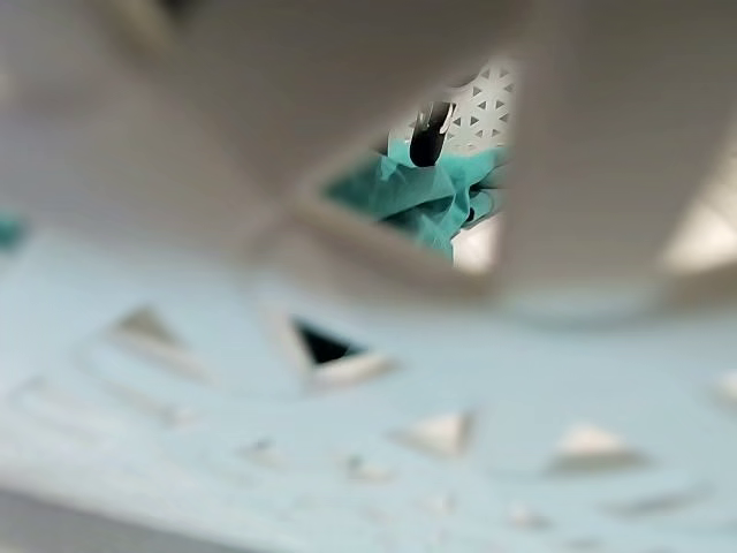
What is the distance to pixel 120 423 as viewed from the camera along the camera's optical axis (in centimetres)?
6.3

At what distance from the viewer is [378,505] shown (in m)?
0.13

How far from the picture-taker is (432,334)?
4.1 centimetres

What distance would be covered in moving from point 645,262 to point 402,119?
26 millimetres

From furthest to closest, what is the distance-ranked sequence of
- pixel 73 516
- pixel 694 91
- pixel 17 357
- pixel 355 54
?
pixel 73 516
pixel 17 357
pixel 694 91
pixel 355 54

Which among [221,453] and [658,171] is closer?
[658,171]

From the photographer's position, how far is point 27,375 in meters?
0.10

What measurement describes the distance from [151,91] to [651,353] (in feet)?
0.18

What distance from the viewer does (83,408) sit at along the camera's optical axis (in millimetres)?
64

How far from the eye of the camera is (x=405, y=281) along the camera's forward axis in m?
0.04

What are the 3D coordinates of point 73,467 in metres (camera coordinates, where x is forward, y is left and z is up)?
(0.131, 0.100, -0.063)

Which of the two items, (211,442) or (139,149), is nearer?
(139,149)

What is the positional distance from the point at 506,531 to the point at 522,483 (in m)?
0.09

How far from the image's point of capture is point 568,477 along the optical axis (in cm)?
5.2

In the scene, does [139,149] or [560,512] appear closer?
[139,149]

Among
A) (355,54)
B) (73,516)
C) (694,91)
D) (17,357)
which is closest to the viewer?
(355,54)

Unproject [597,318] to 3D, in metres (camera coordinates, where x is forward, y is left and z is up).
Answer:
(0.037, -0.025, -0.003)

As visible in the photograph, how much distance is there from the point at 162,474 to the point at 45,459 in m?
0.09

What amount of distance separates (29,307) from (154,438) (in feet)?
0.10

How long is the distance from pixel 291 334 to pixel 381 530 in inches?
4.81

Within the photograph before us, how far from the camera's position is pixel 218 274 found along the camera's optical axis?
4.0cm

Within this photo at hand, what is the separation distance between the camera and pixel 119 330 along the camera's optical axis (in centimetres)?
4.7

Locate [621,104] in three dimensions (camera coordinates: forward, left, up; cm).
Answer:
(5.0, -3.7, 2.6)
